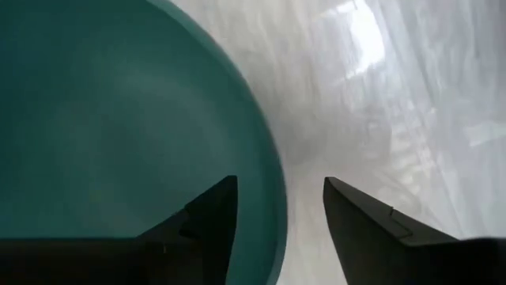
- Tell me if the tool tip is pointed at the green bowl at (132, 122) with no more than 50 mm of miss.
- no
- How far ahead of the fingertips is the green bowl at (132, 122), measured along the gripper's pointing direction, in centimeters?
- approx. 4 cm
